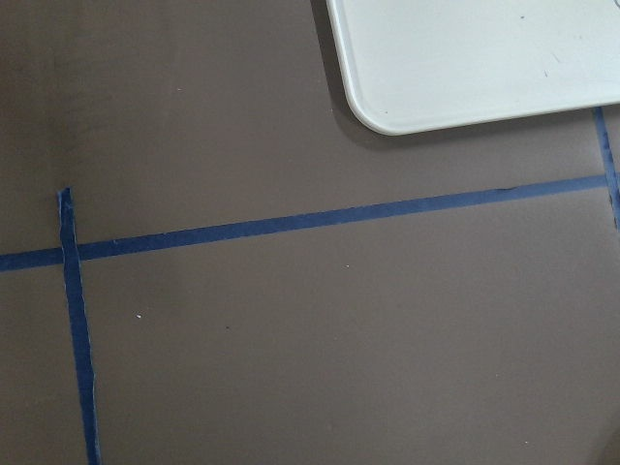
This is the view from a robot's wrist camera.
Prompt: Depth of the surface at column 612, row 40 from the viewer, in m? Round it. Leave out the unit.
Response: 0.37

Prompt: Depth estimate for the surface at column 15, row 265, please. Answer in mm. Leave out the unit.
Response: 264

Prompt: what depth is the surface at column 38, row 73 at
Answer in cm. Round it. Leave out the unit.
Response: 28

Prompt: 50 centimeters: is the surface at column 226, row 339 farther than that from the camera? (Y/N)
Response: N

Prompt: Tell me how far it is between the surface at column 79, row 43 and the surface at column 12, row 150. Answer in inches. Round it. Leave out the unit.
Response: 3

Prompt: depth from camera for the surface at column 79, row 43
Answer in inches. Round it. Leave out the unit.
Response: 11

